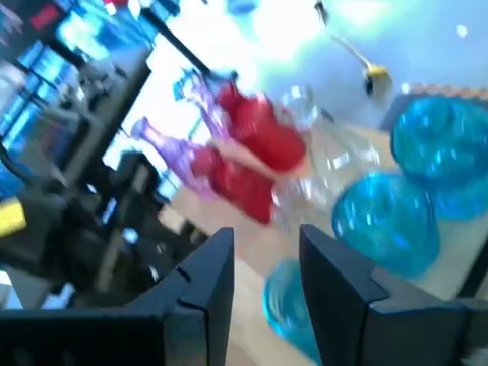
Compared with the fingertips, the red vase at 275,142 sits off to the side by 3.3 cm right.
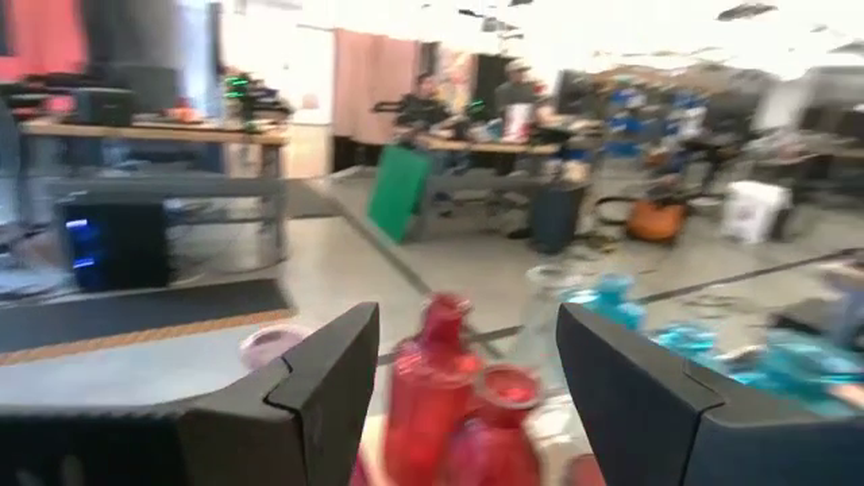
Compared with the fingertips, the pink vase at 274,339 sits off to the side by 9.5 cm left.
